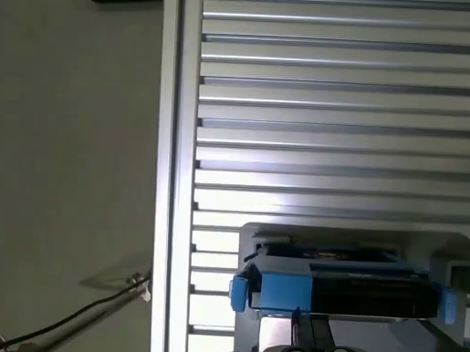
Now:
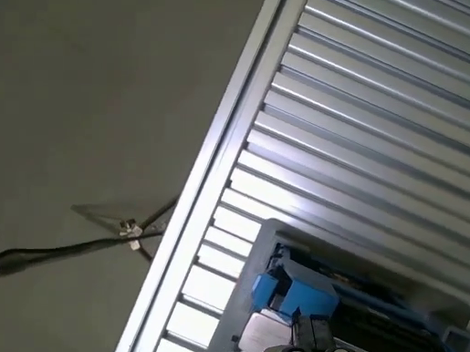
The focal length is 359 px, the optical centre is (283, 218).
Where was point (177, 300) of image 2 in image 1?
[188, 332]
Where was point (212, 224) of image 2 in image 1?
[194, 250]
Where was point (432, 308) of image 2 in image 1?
[429, 252]
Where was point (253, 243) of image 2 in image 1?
[237, 253]
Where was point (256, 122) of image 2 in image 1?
[199, 139]
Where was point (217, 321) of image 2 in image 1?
[232, 338]
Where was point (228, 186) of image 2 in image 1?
[196, 208]
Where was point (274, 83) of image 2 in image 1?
[201, 96]
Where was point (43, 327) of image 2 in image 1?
out of view
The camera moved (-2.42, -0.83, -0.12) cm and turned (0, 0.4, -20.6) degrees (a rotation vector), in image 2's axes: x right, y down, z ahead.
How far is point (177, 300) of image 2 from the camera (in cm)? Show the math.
Same point in image 1: (188, 332)
Lens distortion: small
Corrected for the turn = (188, 332) rotated by (0, -0.4, 20.6) degrees = (151, 291)
Disparity in x = 151 - 177 = -26 px
Pixels from centre = 151 - 283 = -132 px
Depth = (focal length · move right - pixels from centre · move ahead) / disparity = (359 · (-2.42) - (-132) · (-0.12)) / (-26) = (-868.78 - 15.84) / (-26) = -884.62 / (-26) = 34.0 cm
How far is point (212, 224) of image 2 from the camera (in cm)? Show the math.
Same point in image 1: (194, 250)
Lens distortion: small
Corrected for the turn = (194, 250) rotated by (0, -0.4, 20.6) degrees = (186, 216)
Disparity in x = 186 - 212 = -26 px
Pixels from centre = 186 - 283 = -97 px
Depth = (focal length · move right - pixels from centre · move ahead) / disparity = (359 · (-2.42) - (-97) · (-0.12)) / (-26) = (-868.78 - 11.64) / (-26) = -880.42 / (-26) = 33.9 cm
